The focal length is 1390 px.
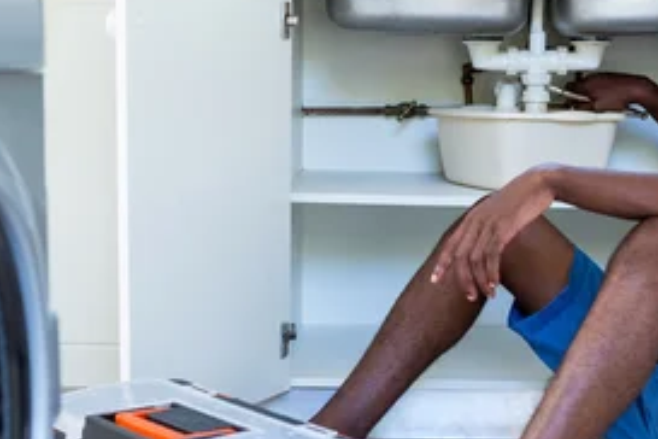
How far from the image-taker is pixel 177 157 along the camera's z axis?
208 centimetres

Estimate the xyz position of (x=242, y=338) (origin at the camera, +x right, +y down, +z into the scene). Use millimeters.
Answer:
(-142, 195, 2259)

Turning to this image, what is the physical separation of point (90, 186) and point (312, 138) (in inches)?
24.7

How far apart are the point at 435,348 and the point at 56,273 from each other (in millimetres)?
724

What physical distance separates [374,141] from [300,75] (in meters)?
0.20

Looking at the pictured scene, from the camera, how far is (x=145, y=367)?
80.9 inches

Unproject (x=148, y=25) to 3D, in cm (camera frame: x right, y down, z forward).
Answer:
(-26, -28, 201)

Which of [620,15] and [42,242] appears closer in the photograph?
[42,242]

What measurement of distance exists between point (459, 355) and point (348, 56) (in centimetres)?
67

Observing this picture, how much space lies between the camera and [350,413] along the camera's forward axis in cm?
200

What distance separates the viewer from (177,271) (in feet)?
6.87

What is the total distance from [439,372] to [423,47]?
0.73 metres

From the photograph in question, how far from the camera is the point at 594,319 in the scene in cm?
166

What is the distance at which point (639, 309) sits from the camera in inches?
65.3

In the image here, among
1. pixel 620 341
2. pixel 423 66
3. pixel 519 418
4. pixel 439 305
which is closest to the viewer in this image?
pixel 620 341

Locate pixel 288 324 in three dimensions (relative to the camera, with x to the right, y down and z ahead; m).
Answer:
(-0.07, 0.18, 2.40)

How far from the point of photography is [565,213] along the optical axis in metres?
2.78

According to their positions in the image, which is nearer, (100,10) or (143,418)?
(143,418)

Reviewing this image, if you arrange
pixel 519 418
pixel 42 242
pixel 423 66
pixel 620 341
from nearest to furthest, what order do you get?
pixel 42 242 → pixel 620 341 → pixel 519 418 → pixel 423 66

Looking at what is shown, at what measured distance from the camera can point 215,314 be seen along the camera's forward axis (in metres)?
2.19

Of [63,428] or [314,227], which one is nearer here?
[63,428]

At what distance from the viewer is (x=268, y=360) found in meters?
2.34

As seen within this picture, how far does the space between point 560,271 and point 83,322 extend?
0.88 metres
